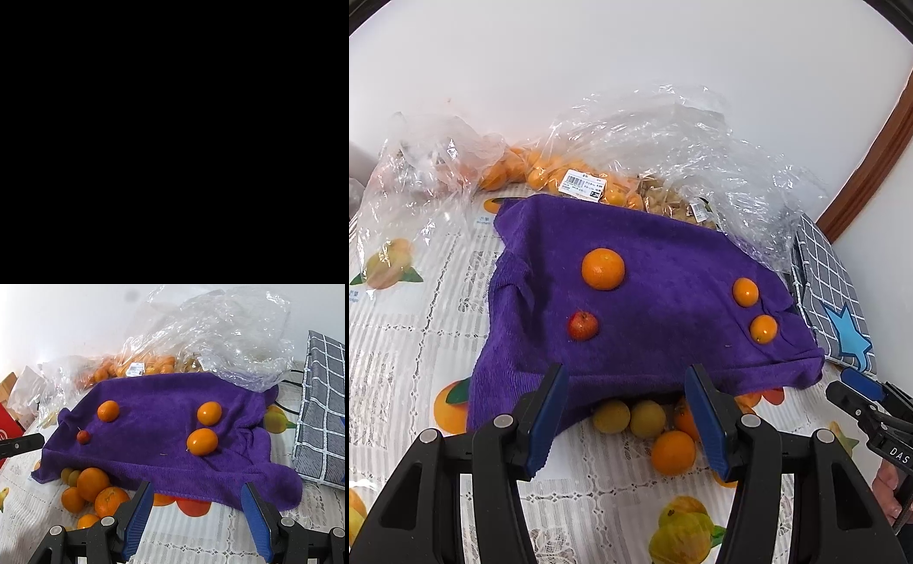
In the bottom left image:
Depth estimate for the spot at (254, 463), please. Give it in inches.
6.7

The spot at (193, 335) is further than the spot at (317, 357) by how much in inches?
5.6

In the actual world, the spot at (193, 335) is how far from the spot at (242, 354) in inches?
5.1

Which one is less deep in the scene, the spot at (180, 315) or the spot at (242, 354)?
spot at (242, 354)

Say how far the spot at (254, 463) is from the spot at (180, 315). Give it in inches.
14.6

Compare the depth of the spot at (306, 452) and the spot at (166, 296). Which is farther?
spot at (166, 296)

